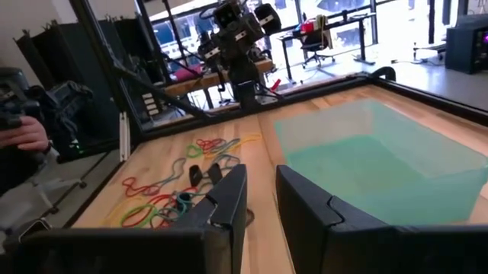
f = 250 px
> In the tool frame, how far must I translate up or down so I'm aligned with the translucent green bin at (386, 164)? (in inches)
Shift 4.6 in down.
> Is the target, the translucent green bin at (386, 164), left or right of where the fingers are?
Right, as far as I can tell.
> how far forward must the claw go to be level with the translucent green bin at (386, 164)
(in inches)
I'd say 9.5 in.
